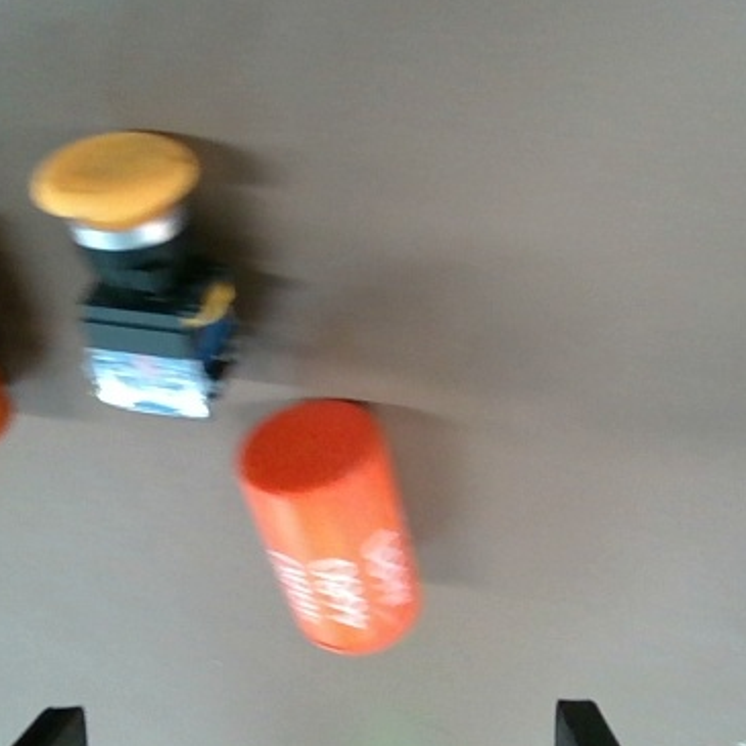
Would a rightward motion of the gripper carry it away from the yellow button? True or false?
Answer: True
would the gripper's fingertips end up beyond the yellow button after going 0.1 meters forward? True or false?
Answer: True
The gripper should steer clear of the yellow button. Does that mean moving down or up in the image?
Answer: Down
